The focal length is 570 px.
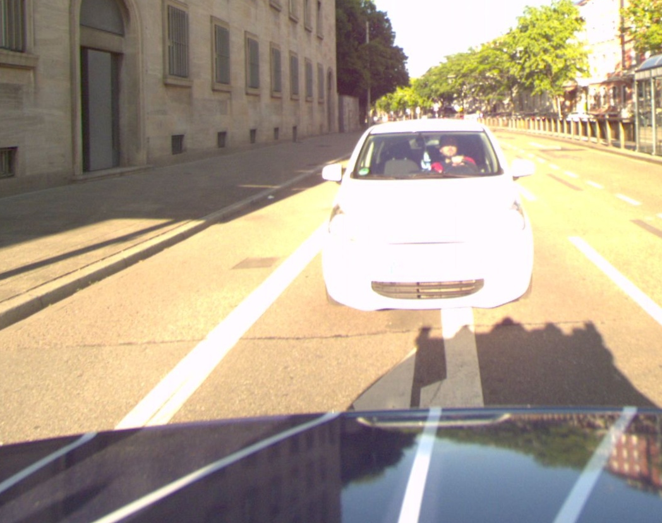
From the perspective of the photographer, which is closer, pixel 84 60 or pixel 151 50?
pixel 84 60

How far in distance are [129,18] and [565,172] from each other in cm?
1144

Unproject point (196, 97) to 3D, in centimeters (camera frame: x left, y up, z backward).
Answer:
(403, 500, -1794)

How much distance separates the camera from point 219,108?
64.8 feet

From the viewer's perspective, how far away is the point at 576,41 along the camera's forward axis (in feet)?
210

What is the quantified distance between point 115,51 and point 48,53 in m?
2.80

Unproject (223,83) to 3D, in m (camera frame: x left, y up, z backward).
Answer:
(3.58, 6.03, -19.67)

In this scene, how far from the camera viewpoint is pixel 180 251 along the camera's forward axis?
8264mm

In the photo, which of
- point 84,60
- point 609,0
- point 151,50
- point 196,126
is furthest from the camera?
point 609,0

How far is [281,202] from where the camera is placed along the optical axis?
1193cm

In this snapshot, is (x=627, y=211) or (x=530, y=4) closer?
(x=627, y=211)

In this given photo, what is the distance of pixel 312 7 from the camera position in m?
32.0

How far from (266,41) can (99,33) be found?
11.9 metres

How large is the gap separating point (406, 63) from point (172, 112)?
5478 centimetres

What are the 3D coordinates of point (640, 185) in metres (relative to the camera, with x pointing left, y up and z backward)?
(-6.34, 1.42, -10.88)

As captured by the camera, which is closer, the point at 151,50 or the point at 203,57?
the point at 151,50

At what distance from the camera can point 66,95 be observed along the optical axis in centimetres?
1218

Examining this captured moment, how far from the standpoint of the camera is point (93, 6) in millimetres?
13016

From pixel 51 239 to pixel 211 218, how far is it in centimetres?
218

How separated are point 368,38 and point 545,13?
2146cm

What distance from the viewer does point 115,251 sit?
7.78 metres

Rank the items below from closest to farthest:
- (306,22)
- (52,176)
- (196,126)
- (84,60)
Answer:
(52,176)
(84,60)
(196,126)
(306,22)

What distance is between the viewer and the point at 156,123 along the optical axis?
51.6ft
